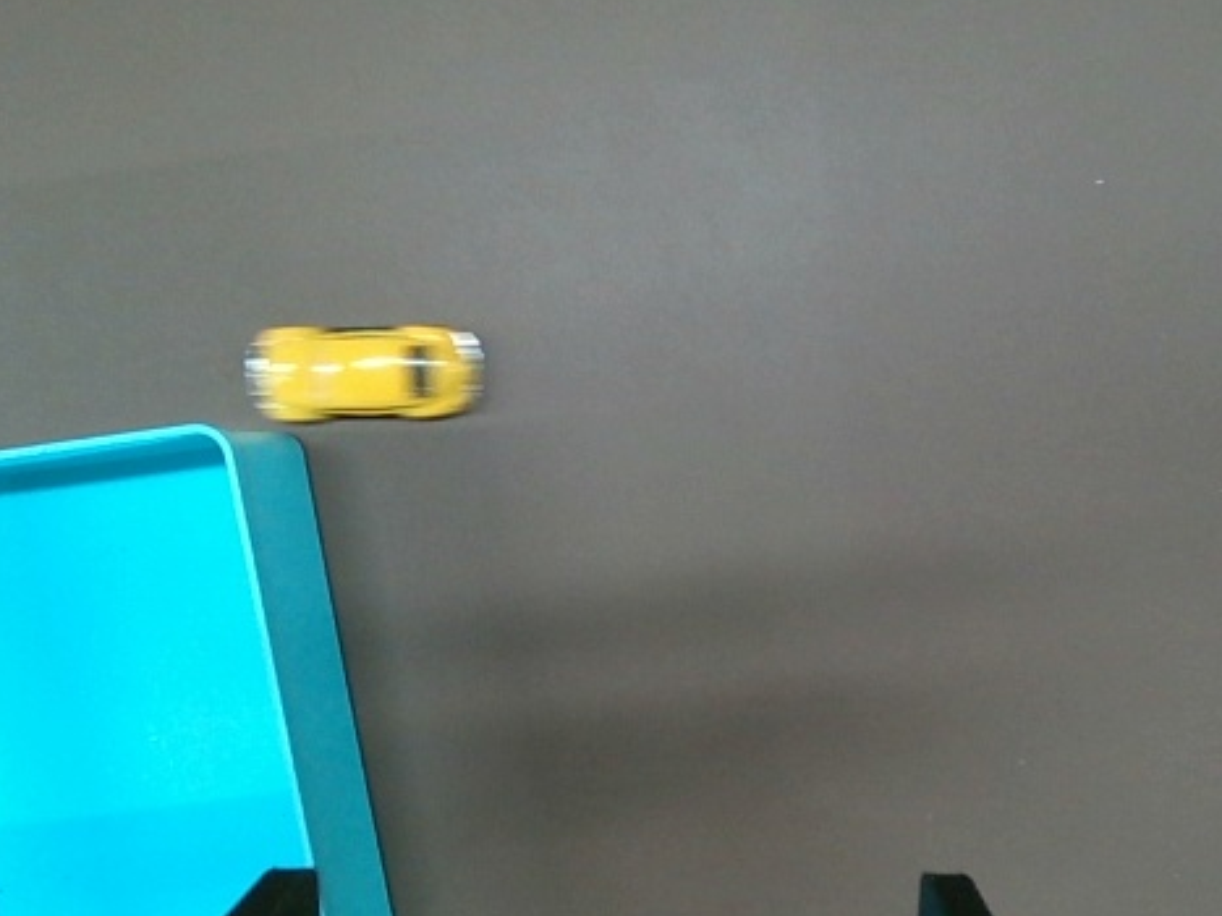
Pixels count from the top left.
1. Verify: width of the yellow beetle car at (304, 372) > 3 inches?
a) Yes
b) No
b)
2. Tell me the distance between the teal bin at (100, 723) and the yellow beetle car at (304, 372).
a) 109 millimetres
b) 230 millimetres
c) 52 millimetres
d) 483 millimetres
b)
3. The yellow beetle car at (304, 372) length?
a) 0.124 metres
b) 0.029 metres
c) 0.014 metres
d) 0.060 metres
a)
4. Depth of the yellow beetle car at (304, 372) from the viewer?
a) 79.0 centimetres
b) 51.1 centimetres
b)
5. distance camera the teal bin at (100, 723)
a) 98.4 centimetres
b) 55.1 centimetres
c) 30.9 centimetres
b)
